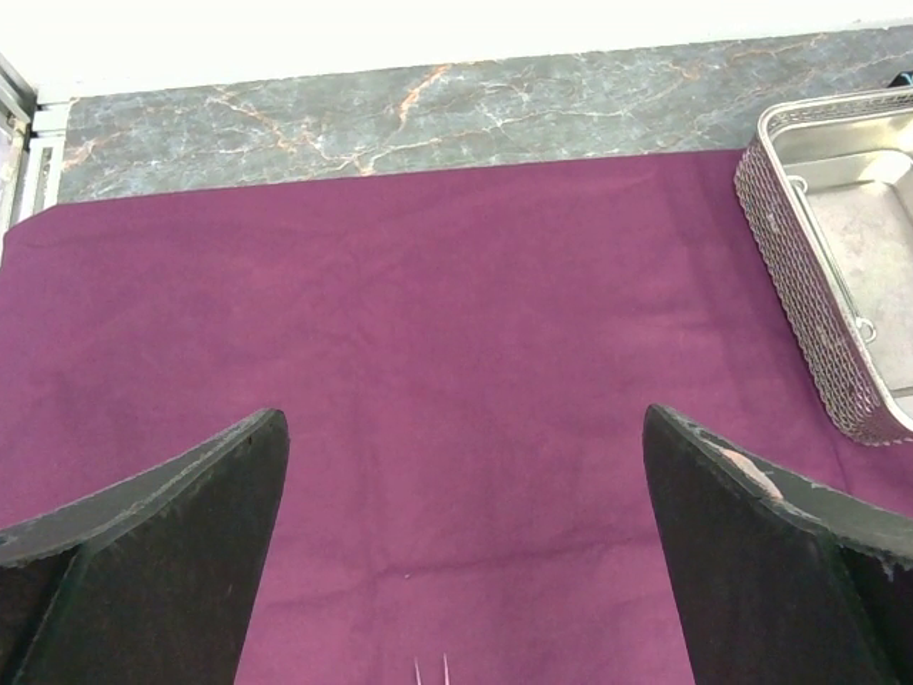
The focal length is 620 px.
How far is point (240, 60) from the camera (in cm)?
53.4
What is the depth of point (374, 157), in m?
0.501
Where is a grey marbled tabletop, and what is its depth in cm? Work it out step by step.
Location: (427, 114)
Endpoints: (65, 154), (891, 76)
Size in pixels = sqrt((891 - 65)^2 + (154 - 76)^2) = 830 px
True size ≈ 71.5 cm
Distance from the camera = focal length * true size / size in pixels = 620 * 71.5 / 830 = 53.4 cm
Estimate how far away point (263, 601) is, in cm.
37.5
